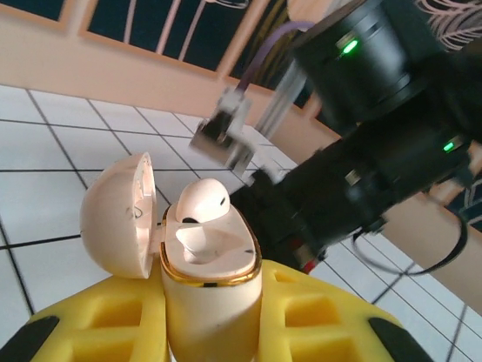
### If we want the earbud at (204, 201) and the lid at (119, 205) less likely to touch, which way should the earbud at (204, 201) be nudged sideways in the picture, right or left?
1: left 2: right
2: right

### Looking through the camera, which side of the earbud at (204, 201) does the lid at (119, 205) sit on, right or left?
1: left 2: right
1: left

